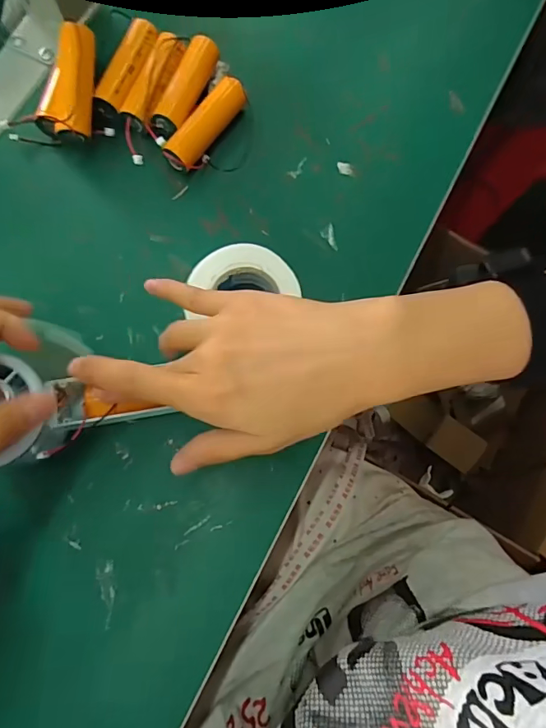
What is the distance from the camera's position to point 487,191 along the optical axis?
0.717 meters

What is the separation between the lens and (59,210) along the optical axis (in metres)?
0.319

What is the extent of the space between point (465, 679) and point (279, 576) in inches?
10.01

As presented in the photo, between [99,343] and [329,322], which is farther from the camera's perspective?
[99,343]

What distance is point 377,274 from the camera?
1.024 feet

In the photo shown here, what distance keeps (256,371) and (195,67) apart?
0.248 m

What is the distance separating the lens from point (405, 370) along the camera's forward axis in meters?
0.208

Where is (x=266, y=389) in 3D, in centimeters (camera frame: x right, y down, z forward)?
(-0.3, 1.1, 20.5)

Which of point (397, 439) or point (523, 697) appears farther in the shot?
point (397, 439)

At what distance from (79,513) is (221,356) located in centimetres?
14.7

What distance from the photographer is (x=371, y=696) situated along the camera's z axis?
0.714ft

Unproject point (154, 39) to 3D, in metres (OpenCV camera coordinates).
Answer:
(-0.084, -0.229, 0.326)

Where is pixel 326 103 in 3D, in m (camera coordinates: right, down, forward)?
(0.039, -0.191, 0.339)

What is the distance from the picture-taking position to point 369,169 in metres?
0.330

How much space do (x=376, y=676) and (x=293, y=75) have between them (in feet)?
1.267

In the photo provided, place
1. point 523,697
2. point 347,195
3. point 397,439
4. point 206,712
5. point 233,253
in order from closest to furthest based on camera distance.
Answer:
point 523,697 → point 233,253 → point 347,195 → point 206,712 → point 397,439

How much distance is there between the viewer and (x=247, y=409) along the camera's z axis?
204mm

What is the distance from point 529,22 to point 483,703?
1.488 ft

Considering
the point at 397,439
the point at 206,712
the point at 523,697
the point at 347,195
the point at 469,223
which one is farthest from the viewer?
the point at 397,439

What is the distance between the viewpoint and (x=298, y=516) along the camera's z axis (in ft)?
1.422

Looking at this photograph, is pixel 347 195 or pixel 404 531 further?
pixel 404 531

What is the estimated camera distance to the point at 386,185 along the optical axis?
0.328 m

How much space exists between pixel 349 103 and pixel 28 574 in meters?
0.377
